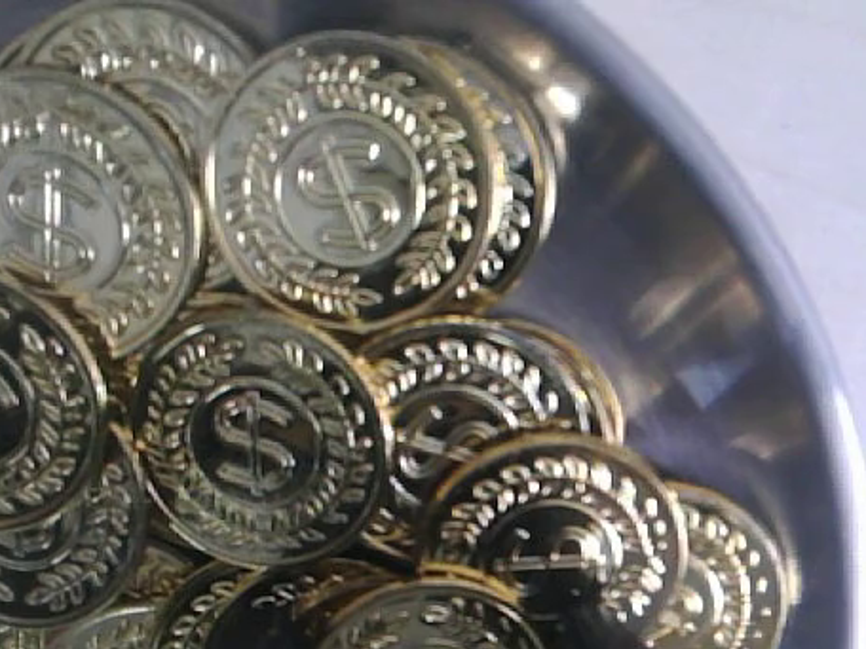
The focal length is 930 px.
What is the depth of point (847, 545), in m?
0.123
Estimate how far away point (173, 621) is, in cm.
12.2
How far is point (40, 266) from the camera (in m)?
0.109
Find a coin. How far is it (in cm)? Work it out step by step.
Location: (38, 179)
Edges: (21, 279), (111, 93)
Span in the image = √((111 - 21)² + (279 - 93)²) = 207 px
Actual span ≈ 2.4 cm
Depth = focal length × actual span / span in the image = 930 × 2.4 / 207 = 10.8 cm
